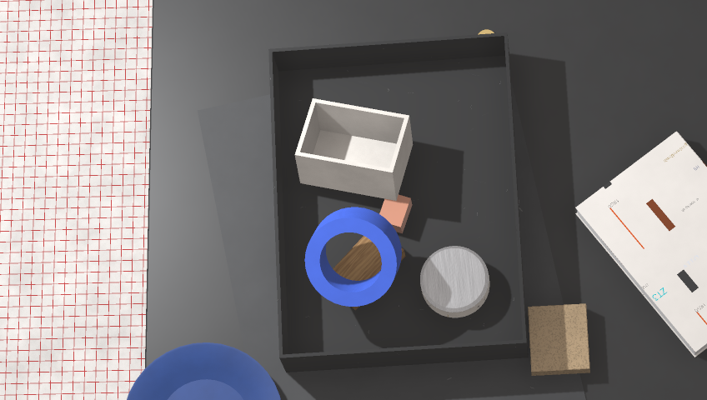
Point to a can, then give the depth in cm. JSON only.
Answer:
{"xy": [454, 282], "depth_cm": 342.4}

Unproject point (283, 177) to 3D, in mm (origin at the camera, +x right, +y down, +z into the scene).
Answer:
(-89, -28, 3520)

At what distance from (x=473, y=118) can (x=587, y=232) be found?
0.676ft

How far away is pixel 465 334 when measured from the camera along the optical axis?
3439 millimetres

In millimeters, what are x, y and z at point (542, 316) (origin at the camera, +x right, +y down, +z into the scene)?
(232, 143, 3417)

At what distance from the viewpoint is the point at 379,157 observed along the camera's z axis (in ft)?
11.466

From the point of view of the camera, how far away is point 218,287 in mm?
3489

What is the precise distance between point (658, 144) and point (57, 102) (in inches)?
45.47

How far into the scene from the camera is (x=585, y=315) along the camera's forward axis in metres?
3.413

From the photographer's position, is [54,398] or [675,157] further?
[54,398]

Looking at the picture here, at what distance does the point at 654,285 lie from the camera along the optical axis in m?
3.413

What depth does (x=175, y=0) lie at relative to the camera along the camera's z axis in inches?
142.05

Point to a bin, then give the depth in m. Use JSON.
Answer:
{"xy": [353, 149], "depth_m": 3.504}

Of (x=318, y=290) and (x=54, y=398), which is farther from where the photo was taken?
(x=54, y=398)

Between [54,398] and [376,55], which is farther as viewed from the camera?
[54,398]

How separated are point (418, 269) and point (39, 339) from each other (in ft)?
2.972

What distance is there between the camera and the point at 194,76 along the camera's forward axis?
3575 millimetres

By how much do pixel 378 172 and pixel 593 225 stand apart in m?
0.275

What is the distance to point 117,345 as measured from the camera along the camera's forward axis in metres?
4.163
